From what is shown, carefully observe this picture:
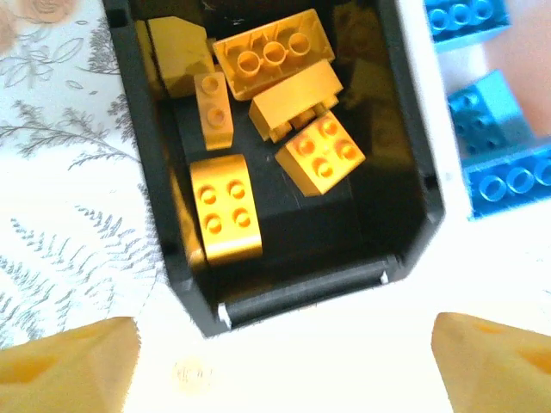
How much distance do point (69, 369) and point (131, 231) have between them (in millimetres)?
144

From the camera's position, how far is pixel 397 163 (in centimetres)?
16.6

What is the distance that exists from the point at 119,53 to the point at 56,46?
0.105 m

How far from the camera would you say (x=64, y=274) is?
0.195 m

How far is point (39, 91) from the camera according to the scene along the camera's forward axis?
0.193 m

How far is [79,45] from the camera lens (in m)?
0.197

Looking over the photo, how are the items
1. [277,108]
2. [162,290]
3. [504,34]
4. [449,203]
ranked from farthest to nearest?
[504,34] > [162,290] > [277,108] > [449,203]

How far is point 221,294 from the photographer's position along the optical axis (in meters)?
0.175

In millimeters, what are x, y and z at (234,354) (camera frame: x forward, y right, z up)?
(210, -28, -92)

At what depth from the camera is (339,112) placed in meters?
0.211

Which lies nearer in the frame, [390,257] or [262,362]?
[390,257]

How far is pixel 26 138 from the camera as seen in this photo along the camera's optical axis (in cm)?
19.2

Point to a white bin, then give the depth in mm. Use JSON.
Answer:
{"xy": [430, 111], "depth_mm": 151}

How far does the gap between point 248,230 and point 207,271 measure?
3.2cm

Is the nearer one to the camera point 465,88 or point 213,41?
point 213,41

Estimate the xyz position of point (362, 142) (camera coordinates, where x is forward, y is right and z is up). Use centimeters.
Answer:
(19.5, 4.9, 3.8)

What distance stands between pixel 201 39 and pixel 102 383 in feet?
0.554

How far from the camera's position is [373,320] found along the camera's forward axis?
0.224 metres

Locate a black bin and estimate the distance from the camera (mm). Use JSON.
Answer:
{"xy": [159, 168], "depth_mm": 129}
